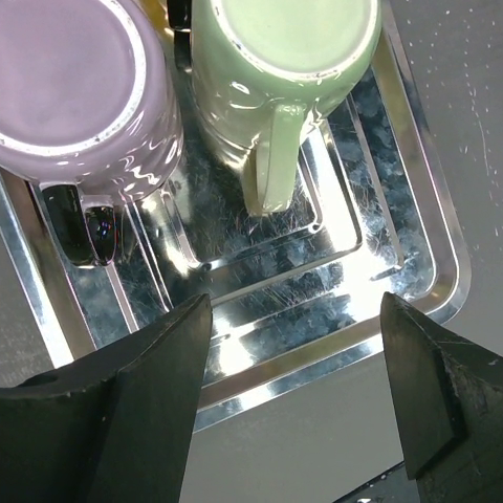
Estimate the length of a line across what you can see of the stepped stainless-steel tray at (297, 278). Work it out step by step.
Physical span ≈ 26.0 cm
Edge pixels: (32, 311), (434, 151)
Span in the image = √((434 − 32)² + (311 − 151)²) = 433 px
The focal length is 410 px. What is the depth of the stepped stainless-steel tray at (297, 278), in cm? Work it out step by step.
Depth = focal length × physical span / span in the image = 410 × 26.0 / 433 = 24.6 cm
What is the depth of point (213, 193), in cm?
24.8
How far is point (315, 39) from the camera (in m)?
0.168
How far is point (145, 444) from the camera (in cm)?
8.8
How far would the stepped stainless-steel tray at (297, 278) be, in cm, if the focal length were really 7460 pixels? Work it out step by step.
Depth = focal length × physical span / span in the image = 7460 × 26.0 / 433 = 447.9 cm
